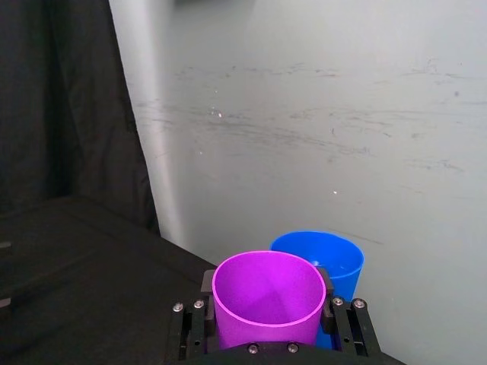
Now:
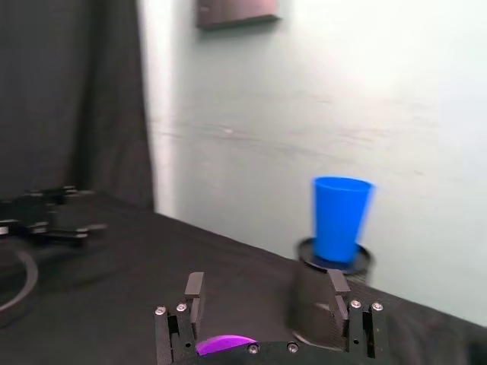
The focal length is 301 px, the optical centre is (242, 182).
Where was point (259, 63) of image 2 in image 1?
[246, 30]
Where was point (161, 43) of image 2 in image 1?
[137, 14]
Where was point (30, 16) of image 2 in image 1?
out of view
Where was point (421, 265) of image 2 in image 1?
[453, 277]
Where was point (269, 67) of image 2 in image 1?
[258, 34]
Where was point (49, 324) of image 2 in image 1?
out of view
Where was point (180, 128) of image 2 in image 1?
[170, 113]
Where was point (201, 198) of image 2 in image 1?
[200, 190]
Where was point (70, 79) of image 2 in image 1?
[29, 73]
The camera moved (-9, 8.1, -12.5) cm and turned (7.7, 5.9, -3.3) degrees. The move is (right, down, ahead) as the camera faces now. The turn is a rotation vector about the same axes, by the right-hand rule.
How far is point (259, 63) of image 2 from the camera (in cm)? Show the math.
Match in image 1: (246, 30)
Lens distortion: small
With the camera's turn undone = (246, 30) rotated by (-7.7, -5.9, 3.3) degrees = (223, 77)
Disparity in x = 223 − 259 = -36 px
Pixels from centre = 223 − 242 = -19 px
Depth = (focal length × move right − pixels from centre × move ahead) / disparity = (301 × (-9) − (-19) × (-12.5)) / (-36) = (-2709 − 237.5) / (-36) = -2946.5 / (-36) = 81.8 cm
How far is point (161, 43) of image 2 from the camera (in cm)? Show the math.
Match in image 1: (137, 14)
Lens distortion: small
With the camera's turn undone = (137, 14) rotated by (-7.7, -5.9, 3.3) degrees = (118, 52)
Disparity in x = 118 − 161 = -43 px
Pixels from centre = 118 − 242 = -124 px
Depth = (focal length × move right − pixels from centre × move ahead) / disparity = (301 × (-9) − (-124) × (-12.5)) / (-43) = (-2709 − 1550) / (-43) = -4259 / (-43) = 99.0 cm
